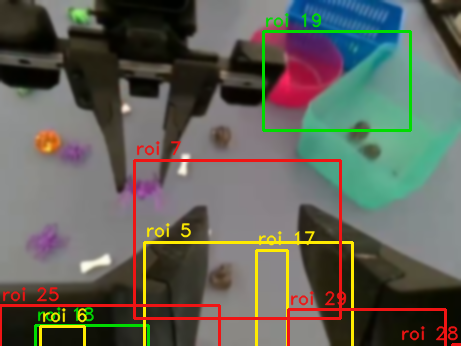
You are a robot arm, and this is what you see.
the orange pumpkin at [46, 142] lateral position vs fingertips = Left 19.3 cm
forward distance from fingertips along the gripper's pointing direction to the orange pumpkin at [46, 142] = 21.4 cm
